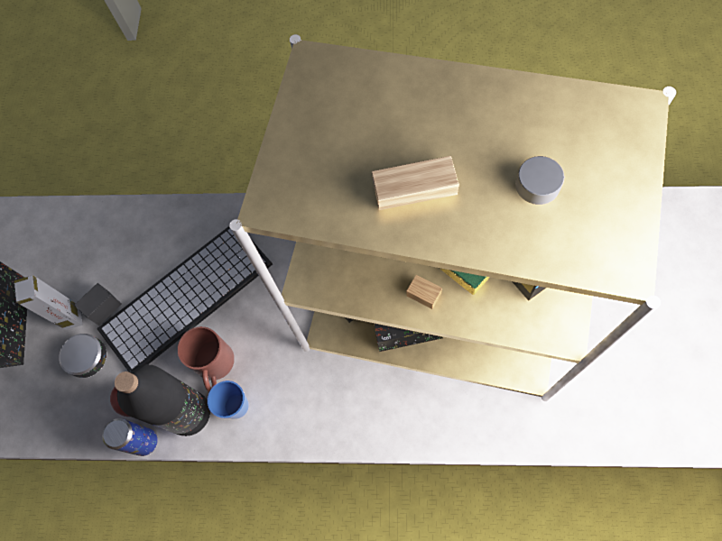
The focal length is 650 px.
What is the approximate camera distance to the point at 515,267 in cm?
72.3

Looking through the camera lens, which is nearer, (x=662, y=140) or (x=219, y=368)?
(x=662, y=140)

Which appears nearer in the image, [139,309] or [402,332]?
[402,332]

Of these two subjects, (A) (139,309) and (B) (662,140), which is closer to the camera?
(B) (662,140)

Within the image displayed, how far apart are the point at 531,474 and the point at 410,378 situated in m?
0.734

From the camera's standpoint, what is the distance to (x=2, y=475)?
1.890 m

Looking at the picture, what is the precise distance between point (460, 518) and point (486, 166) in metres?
1.283

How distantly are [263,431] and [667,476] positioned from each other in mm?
1169

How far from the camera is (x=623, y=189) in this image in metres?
0.748

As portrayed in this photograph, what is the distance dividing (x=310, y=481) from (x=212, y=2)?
1.777m

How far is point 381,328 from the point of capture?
4.005 ft

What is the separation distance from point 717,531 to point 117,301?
63.39 inches

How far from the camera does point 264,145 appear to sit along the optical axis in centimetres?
80.0

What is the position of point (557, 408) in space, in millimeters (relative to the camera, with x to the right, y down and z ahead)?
(370, 261, 1235)

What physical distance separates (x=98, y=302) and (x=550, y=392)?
889 millimetres

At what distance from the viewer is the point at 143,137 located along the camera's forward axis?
2.275m

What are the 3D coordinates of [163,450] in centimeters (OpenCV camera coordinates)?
(-37.8, 34.5, 125.4)

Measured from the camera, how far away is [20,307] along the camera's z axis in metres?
1.350

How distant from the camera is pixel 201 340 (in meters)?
1.293

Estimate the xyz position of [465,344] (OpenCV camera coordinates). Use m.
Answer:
(0.203, 0.145, 1.274)

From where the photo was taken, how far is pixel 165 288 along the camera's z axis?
1.359 metres

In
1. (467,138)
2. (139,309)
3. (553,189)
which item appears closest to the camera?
(553,189)

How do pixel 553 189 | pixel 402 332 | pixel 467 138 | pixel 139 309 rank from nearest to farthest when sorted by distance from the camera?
pixel 553 189, pixel 467 138, pixel 402 332, pixel 139 309
